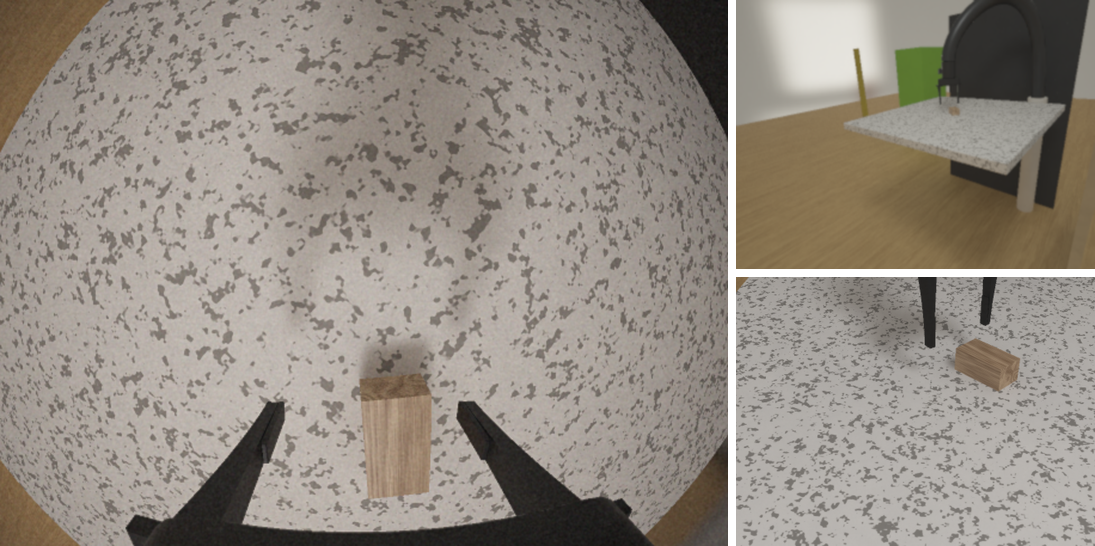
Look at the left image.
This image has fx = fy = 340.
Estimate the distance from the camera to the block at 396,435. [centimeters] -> 15.3 centimeters
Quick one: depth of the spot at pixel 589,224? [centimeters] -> 17.5 centimeters
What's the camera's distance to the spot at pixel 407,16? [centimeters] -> 15.9 centimeters
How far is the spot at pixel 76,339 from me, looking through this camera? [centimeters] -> 16.7 centimeters
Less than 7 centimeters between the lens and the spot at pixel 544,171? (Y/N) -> N
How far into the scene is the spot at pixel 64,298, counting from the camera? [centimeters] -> 16.4 centimeters
